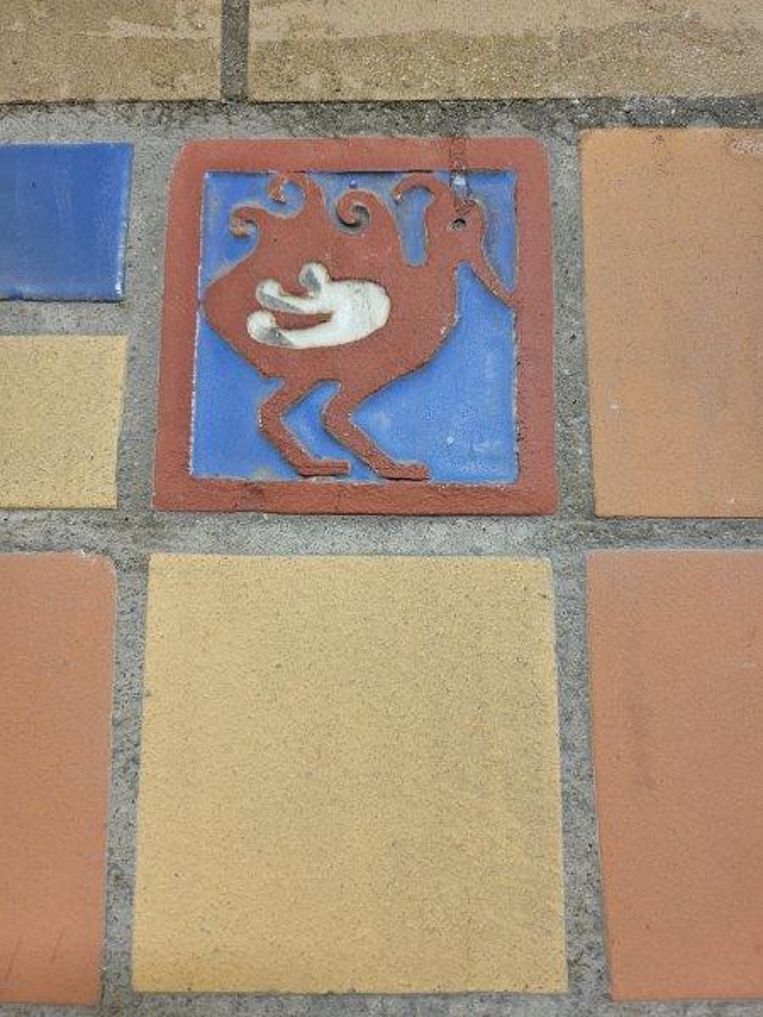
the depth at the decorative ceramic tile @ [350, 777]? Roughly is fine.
about 393 millimetres
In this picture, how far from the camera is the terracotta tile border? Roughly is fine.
about 406 millimetres
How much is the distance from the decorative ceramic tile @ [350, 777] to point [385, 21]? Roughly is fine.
about 196 millimetres
